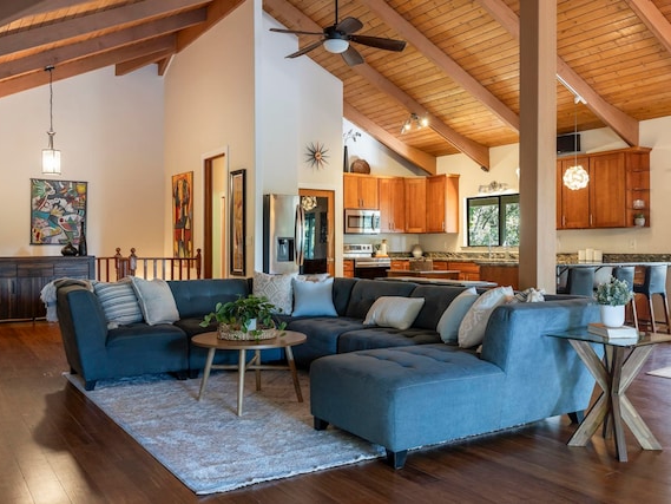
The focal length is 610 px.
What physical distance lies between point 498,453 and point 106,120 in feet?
29.5

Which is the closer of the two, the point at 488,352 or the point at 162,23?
the point at 488,352

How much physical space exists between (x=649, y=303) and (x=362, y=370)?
5885mm

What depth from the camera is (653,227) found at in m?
8.43

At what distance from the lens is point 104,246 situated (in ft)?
33.7

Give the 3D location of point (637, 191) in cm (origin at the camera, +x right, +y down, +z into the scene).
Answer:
(416, -83, 849)

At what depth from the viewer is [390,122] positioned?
1083 centimetres

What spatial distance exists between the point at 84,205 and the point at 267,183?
3.70 meters

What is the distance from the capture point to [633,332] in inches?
134

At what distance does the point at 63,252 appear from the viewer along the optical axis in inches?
354

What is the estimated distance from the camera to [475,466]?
10.3 ft

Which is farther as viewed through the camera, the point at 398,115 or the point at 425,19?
the point at 398,115

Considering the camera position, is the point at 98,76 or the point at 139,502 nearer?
the point at 139,502

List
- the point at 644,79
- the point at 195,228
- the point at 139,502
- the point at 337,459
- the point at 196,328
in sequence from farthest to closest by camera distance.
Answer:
the point at 195,228, the point at 644,79, the point at 196,328, the point at 337,459, the point at 139,502

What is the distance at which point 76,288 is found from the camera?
4877 mm

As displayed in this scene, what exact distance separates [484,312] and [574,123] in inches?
248

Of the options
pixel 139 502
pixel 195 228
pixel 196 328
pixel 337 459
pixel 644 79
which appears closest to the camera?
pixel 139 502

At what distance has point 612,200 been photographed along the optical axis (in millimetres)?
8589

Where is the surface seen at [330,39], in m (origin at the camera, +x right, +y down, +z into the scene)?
(-0.04, -1.91, 5.52)

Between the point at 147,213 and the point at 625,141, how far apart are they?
7649mm

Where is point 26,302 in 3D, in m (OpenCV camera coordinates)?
(-4.32, 0.71, 8.56)

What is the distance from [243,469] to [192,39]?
7.93 m

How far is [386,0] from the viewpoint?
782cm
